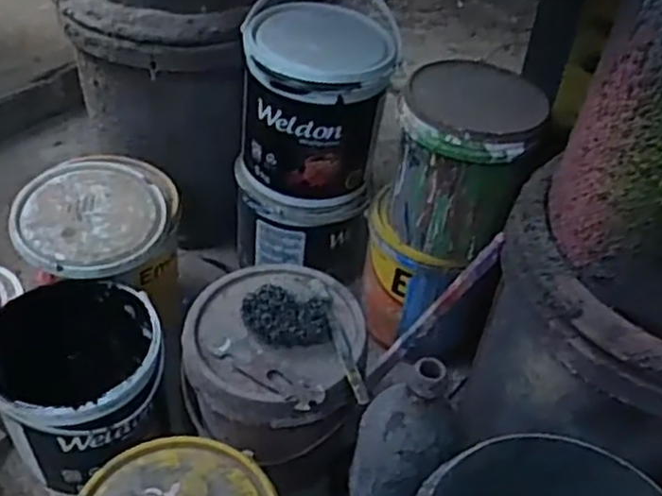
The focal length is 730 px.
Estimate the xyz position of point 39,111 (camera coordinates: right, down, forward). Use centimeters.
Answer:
(-51.9, -24.2, 131.6)

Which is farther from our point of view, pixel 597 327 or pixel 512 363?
pixel 512 363

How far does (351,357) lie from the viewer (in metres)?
0.731

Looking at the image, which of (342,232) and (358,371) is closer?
(358,371)

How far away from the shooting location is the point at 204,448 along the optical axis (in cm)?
65.7

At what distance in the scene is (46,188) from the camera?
0.879 meters

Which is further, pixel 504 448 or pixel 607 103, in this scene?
pixel 504 448

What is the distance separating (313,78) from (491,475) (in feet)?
1.468

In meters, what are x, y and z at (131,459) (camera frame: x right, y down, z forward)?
(-0.177, 0.191, 0.645)

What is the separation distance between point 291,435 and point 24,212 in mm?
404

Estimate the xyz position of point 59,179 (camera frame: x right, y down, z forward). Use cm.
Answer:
(-33.0, -8.1, 89.5)

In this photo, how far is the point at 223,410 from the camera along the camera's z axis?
71.4cm

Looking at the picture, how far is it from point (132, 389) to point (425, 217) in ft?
1.218

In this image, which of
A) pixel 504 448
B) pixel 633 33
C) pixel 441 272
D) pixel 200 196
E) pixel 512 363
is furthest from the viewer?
pixel 200 196

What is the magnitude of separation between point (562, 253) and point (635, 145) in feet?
0.451

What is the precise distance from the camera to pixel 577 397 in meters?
0.640

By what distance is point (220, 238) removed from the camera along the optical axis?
113.2cm

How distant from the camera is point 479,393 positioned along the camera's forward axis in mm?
831

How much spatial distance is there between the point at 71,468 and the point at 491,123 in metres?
0.594

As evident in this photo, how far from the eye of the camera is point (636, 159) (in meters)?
0.505

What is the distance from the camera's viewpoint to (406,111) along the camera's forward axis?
793 mm

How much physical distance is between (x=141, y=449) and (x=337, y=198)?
418 millimetres

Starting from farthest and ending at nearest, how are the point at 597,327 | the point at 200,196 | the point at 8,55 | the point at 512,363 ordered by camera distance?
1. the point at 8,55
2. the point at 200,196
3. the point at 512,363
4. the point at 597,327
